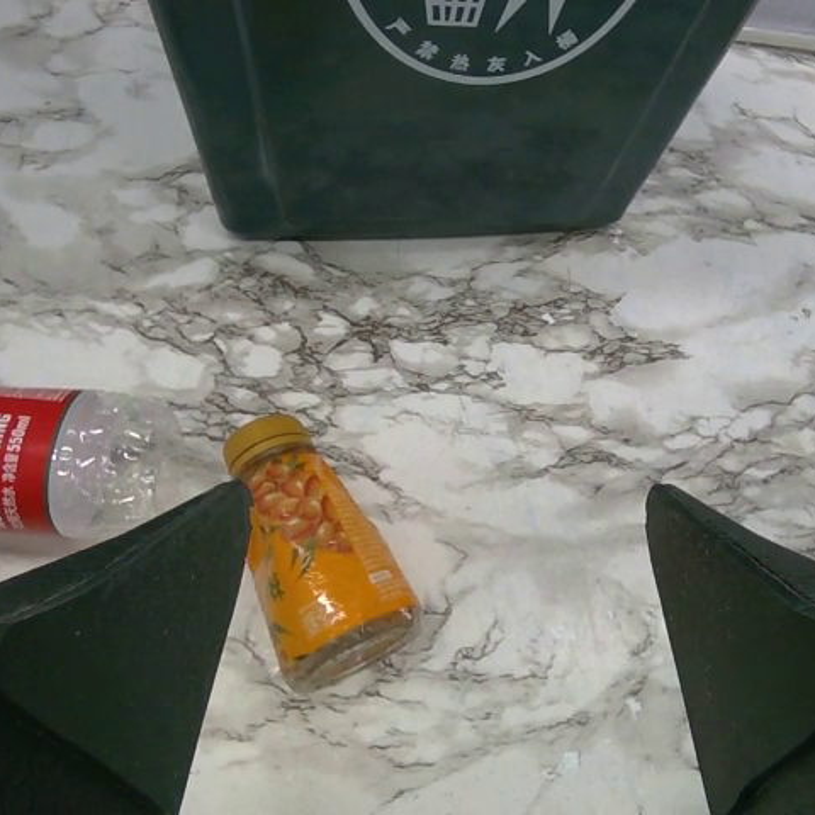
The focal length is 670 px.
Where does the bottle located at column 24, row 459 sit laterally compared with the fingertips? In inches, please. 6.9 inches left
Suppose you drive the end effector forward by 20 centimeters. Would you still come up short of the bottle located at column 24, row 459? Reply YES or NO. NO
